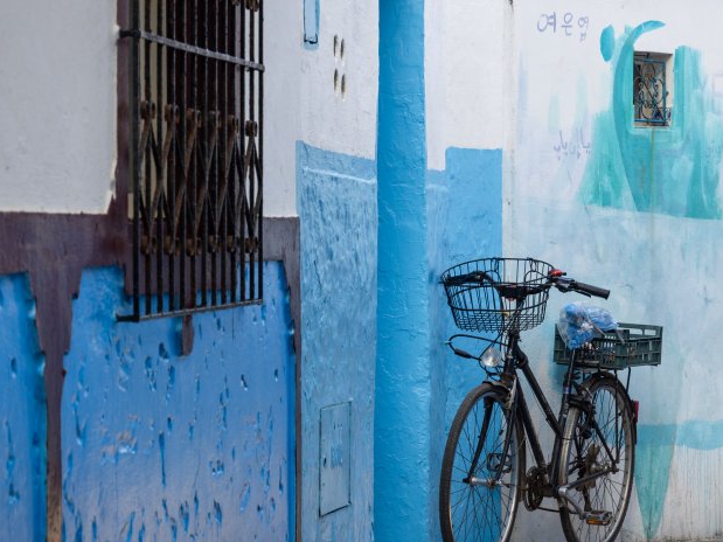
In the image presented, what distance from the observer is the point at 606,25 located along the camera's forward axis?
8949 millimetres

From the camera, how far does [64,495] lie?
371 cm

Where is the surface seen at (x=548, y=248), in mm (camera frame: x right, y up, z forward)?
(1041, 127, 8663)

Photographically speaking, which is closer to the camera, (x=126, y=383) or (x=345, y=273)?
(x=126, y=383)

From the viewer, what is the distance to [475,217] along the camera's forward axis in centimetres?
815

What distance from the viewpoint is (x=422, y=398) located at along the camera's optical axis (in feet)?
24.6

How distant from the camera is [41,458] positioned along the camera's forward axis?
141 inches

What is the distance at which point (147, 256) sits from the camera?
13.5ft

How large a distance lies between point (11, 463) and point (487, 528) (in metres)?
4.94

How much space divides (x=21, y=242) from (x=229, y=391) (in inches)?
61.2

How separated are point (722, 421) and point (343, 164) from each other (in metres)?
4.12

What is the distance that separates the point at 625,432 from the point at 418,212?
2.13 meters

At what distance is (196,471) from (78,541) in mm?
849

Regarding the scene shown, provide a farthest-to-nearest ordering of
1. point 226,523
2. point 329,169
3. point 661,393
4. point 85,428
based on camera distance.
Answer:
point 661,393, point 329,169, point 226,523, point 85,428

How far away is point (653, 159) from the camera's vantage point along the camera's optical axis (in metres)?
9.16

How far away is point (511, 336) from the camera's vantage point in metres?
7.59

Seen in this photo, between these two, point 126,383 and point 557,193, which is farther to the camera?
point 557,193

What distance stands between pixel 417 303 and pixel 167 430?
127 inches

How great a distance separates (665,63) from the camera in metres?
9.32

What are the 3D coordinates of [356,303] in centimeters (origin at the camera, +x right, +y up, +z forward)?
(-2, -13, 650)

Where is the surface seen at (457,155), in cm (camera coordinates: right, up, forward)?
(49, 59, 795)

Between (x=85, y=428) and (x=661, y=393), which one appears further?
(x=661, y=393)

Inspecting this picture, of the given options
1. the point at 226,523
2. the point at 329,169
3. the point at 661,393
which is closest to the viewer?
the point at 226,523
